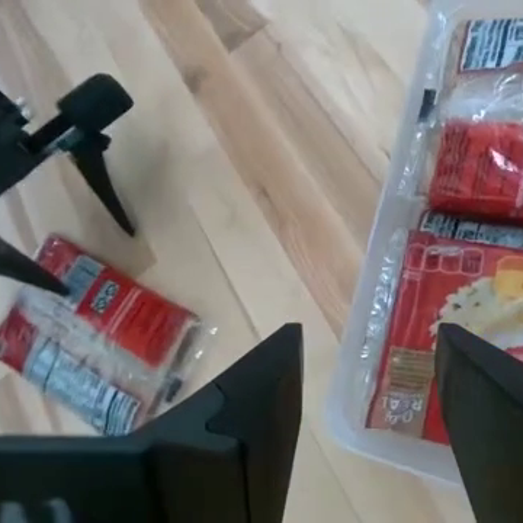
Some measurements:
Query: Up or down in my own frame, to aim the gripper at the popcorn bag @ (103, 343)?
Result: Down.
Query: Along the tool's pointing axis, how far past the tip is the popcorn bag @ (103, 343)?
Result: Roughly 0.196 m.
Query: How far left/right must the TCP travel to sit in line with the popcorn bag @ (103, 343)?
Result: Left: 0.168 m.
